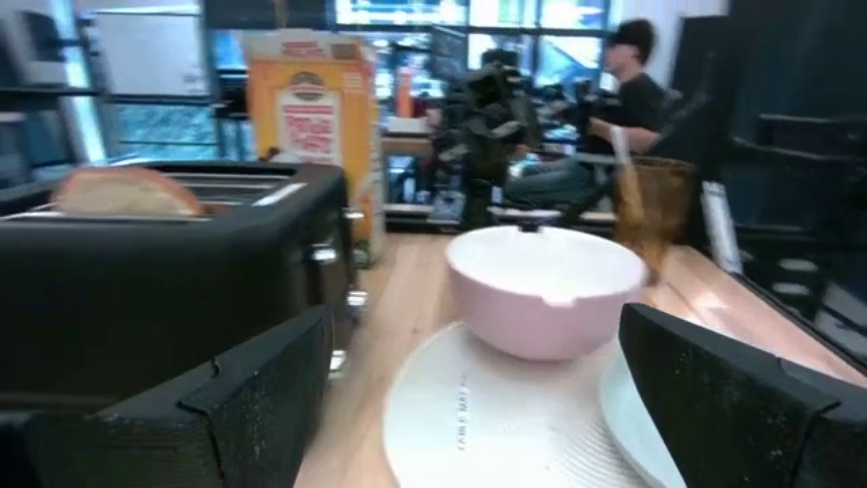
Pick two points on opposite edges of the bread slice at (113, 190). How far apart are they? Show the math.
Physical size ≈ 9.1 cm
Edge pixels: (57, 189), (191, 193)
Size in the image = √((191 − 57)² + (193 − 189)²) = 134 px
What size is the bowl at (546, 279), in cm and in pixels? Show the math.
Physical size ≈ 15.4 cm
Edge pixels: (453, 292), (640, 292)
Size in the image = 640 − 453 = 187 px
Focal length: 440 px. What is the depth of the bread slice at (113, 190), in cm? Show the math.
Depth = focal length × physical size / size in the image = 440 × 9.1 / 134 = 29.9 cm
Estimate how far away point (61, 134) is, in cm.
371.8
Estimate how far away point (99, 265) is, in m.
0.238
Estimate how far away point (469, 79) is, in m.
0.570
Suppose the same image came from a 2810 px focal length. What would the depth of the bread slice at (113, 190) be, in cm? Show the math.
Depth = focal length × physical size / size in the image = 2810 × 9.1 / 134 = 190.8 cm
